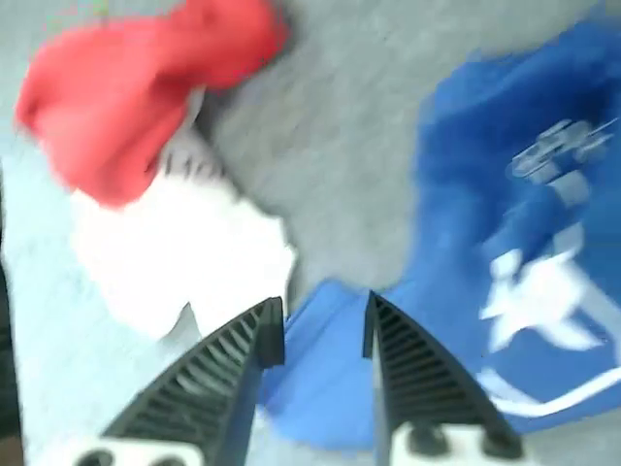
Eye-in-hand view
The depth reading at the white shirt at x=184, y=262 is 302 mm.
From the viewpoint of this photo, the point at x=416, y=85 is 265 mm away.
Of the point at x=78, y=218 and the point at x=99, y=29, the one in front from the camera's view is the point at x=99, y=29.
